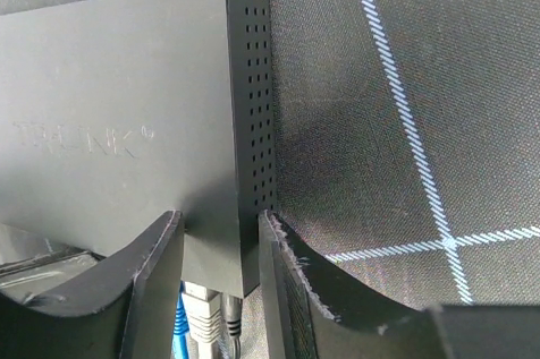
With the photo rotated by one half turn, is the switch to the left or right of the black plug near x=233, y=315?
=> right
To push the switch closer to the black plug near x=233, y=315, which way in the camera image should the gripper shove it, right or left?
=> right
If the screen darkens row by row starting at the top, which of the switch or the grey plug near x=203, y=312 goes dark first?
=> the switch
